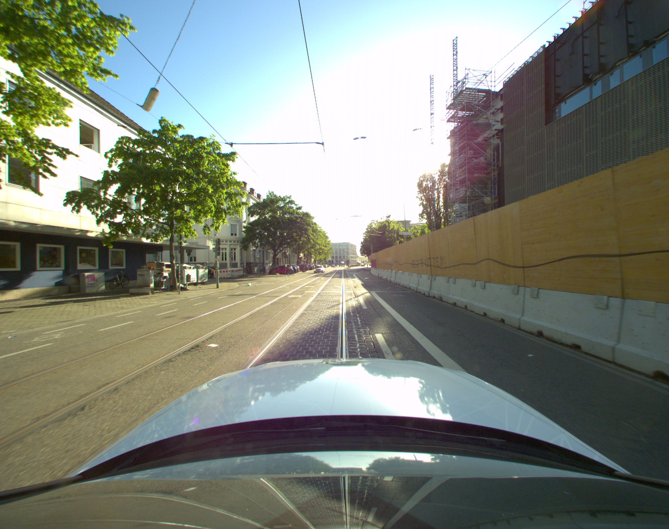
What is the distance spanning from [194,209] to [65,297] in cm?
782

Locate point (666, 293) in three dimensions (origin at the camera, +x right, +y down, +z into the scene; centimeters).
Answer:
(439, 40, 336)

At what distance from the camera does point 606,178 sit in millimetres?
3971

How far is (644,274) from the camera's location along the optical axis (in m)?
3.58

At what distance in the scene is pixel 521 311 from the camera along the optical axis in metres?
5.94

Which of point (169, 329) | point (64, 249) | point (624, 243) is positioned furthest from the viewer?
point (64, 249)

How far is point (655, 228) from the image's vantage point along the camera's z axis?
3414mm

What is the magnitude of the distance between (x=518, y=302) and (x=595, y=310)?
6.09 ft

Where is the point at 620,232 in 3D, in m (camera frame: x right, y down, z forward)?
(4.32, -0.46, 3.84)

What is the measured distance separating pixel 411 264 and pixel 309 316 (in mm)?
10062

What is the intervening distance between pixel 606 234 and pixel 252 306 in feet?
30.2

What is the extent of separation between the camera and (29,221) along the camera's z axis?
1200 cm

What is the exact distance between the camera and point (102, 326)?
21.4 feet

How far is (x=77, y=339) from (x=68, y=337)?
1.78 feet

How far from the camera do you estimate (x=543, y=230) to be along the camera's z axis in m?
5.29

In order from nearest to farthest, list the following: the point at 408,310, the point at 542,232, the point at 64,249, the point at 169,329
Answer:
the point at 542,232 < the point at 169,329 < the point at 408,310 < the point at 64,249

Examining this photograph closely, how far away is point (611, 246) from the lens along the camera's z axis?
3.98 metres

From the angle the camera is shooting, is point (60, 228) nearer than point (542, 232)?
No

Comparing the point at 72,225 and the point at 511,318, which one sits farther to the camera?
the point at 72,225

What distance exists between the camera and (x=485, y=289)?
749 cm

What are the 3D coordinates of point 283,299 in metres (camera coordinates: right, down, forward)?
(-2.43, 1.55, 10.92)

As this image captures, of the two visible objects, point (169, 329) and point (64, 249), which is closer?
point (169, 329)

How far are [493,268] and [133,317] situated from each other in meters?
10.9
